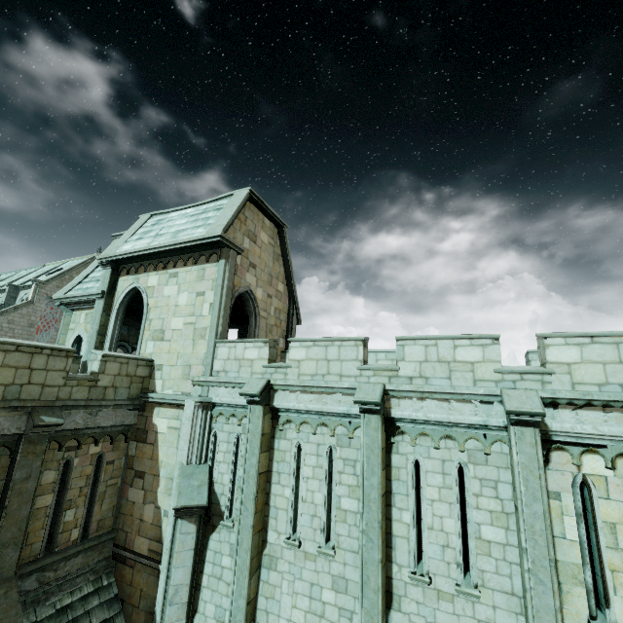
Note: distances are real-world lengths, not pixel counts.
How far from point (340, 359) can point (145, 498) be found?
815 cm

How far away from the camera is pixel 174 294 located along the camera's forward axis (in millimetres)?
12227

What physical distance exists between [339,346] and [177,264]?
7753 millimetres

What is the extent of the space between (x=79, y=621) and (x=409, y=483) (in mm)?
9823

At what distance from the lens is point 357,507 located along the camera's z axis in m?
7.87

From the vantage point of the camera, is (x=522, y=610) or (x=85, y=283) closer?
(x=522, y=610)

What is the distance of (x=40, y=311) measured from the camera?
3656 cm

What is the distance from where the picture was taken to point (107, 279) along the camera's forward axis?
44.7 ft

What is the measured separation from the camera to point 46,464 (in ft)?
28.7

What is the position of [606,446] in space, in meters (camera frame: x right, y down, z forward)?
(5.93, 2.71, 6.25)

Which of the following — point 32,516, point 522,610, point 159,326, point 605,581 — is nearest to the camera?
point 605,581

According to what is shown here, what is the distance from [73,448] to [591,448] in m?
13.3

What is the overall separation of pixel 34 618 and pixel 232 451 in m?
6.05

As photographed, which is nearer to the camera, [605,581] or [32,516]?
[605,581]

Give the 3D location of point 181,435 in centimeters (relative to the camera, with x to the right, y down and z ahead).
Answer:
(-417, 398, 999)

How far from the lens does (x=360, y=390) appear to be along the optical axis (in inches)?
307

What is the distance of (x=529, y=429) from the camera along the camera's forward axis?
6.41 m

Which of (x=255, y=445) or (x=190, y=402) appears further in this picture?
(x=190, y=402)

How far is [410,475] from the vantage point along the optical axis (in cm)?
755

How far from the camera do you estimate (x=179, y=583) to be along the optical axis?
28.2 feet

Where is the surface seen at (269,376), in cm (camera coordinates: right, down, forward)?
(-130, 199, 959)

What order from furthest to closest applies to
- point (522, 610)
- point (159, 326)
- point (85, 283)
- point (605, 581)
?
1. point (85, 283)
2. point (159, 326)
3. point (522, 610)
4. point (605, 581)

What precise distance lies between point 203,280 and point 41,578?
31.5 feet
